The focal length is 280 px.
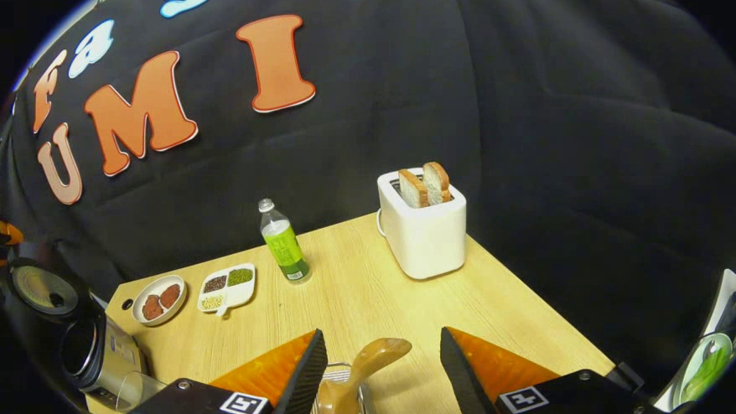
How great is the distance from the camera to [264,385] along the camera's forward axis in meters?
0.080

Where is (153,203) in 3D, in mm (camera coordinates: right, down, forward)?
(-624, -19, 603)

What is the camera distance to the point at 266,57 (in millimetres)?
555

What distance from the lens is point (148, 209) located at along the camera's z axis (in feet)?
1.970

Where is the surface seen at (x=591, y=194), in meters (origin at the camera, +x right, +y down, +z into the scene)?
(0.535, -0.041, 0.484)

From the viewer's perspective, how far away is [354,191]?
78.9cm

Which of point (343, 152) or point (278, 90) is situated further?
point (343, 152)

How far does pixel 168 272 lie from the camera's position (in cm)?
68.4

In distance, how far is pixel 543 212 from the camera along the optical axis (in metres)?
0.652

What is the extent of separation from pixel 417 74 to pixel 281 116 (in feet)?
1.315

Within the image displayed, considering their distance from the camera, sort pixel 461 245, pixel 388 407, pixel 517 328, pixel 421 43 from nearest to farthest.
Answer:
pixel 388 407 → pixel 517 328 → pixel 461 245 → pixel 421 43

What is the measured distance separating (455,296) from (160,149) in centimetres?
80.5

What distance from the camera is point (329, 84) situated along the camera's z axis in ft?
2.088

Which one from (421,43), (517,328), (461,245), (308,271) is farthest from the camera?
(421,43)

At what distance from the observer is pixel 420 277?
46.8 centimetres

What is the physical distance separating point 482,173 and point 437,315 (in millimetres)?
630

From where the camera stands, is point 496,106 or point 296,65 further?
point 496,106

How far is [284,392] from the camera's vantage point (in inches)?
3.01

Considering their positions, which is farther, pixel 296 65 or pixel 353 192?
pixel 353 192

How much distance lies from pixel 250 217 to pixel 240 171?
6.13 inches

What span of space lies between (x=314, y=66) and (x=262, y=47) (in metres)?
0.156

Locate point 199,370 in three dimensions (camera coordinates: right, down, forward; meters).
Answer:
(-0.316, 0.336, 0.336)

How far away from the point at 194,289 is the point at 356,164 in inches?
23.77
